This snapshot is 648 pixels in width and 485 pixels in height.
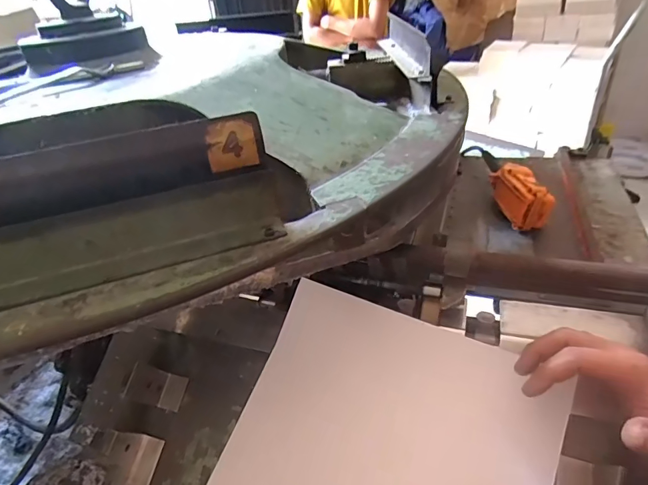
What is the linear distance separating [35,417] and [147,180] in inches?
34.92

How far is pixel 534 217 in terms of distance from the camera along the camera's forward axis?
56.2 cm

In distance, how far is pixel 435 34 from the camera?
2011 millimetres

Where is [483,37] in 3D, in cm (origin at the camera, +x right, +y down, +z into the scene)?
(78.1, -100.2, 209.3)

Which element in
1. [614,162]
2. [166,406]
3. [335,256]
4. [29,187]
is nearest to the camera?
[29,187]

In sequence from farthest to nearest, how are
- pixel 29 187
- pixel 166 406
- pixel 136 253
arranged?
pixel 166 406, pixel 136 253, pixel 29 187

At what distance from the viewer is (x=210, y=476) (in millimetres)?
446

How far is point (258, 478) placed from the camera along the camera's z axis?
437 mm

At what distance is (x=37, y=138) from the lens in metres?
0.472

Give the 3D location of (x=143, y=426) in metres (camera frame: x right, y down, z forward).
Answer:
(-0.207, 0.210, 0.490)

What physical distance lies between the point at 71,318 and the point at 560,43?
2070 mm

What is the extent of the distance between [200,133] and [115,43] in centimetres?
45.6

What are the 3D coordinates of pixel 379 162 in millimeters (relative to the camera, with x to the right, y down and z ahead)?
(60, -86, 460)

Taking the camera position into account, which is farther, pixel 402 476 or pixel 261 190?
pixel 402 476

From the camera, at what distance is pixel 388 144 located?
0.502m

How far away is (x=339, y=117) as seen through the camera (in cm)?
52.6

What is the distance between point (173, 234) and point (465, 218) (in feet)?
1.427

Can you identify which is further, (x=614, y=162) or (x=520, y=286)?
(x=614, y=162)

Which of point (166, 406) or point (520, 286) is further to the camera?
point (166, 406)

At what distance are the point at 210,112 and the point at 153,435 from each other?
1.224 feet

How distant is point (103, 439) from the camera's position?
448 millimetres

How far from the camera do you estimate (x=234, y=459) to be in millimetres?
448

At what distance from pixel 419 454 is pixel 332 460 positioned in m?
0.089
